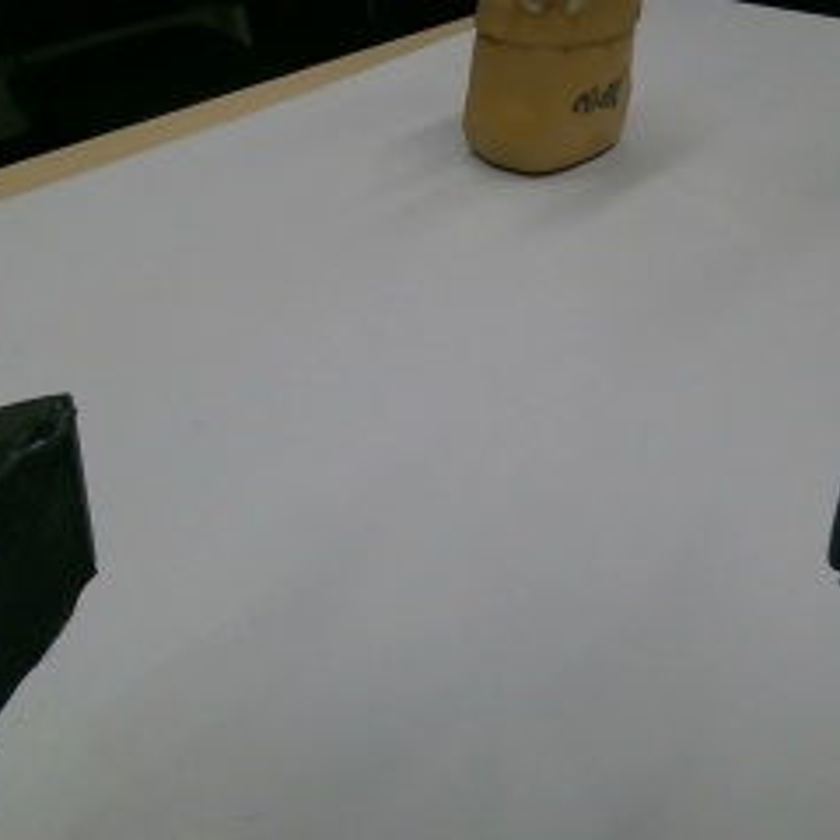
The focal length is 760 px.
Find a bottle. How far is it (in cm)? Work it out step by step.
Pixel: (551, 57)
Edge pixels: (471, 75), (628, 92)
Span in the image = √((628 − 471)² + (92 − 75)²) = 158 px
Physical span ≈ 7.6 cm
Distance from the camera = focal length × physical span / span in the image = 760 × 7.6 / 158 = 36.6 cm
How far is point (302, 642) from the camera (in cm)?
18.4
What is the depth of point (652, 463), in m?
0.22
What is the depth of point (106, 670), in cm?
18.1
